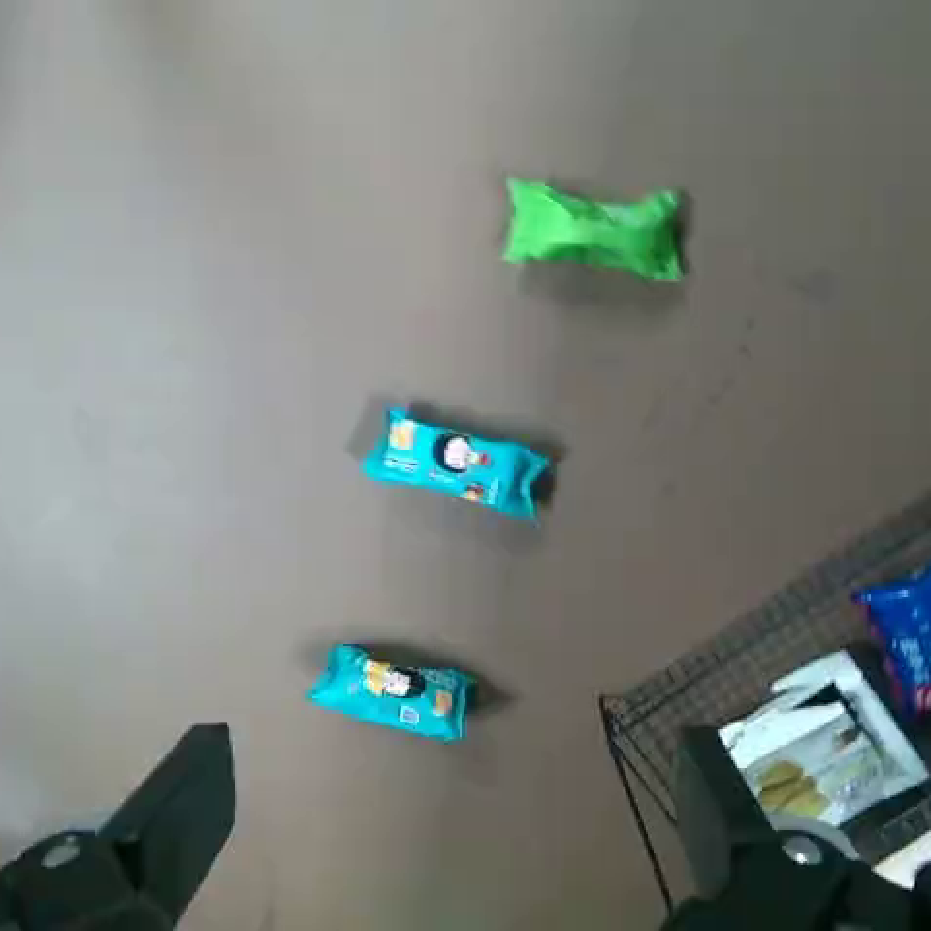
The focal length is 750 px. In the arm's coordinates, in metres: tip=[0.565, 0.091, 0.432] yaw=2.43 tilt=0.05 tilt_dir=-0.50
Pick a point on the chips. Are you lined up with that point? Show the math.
Chips: at (456, 456)
Going straight down, the gripper lands at: (520, 474)
Gap right in the image ≈ -0.045 m
Gap up in the image ≈ 0.014 m
Image right, in the arm's axes = (cos(yaw), sin(yaw)) = (cos(2.43), sin(2.43)) = (-0.757, 0.653)
Image up, in the arm's axes = (-sin(yaw), cos(yaw)) = (-0.653, -0.757)
Move = gap right × image right + gap up × image up = -0.045 × (-0.757, 0.653) + 0.014 × (-0.653, -0.757) = (0.025, -0.040) m
New position = tip + move = (0.565, 0.091) + (0.025, -0.040) = (0.590, 0.051) m
Length of the move = √(0.025² + (-0.040)²) = 0.047 m
Lined up (within 0.02 m)? 0.047 ≥ 0.02, so no
